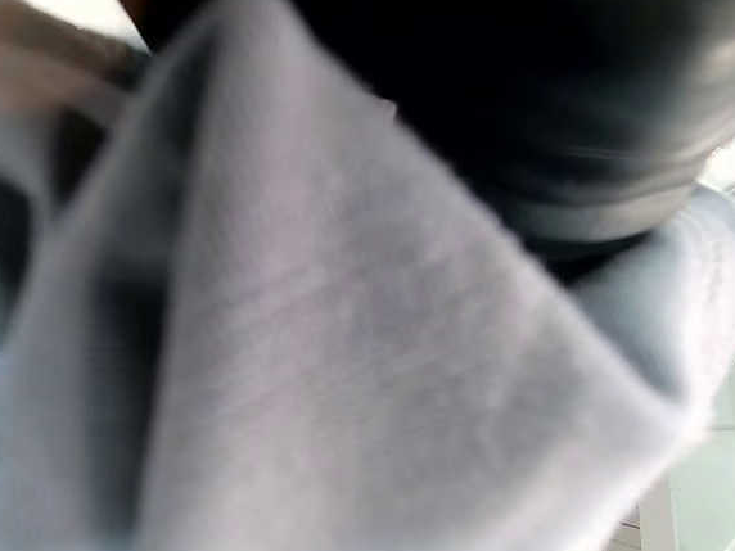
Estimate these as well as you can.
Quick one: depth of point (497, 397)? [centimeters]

Its depth is about 6 centimeters.

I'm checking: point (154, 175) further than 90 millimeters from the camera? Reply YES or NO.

NO

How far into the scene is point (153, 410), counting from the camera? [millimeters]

Somewhere near 63 millimeters.

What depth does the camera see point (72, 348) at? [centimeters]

I'd say 6 centimeters.

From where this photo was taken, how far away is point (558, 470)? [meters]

Roughly 0.06 meters.

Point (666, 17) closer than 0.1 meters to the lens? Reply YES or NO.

YES

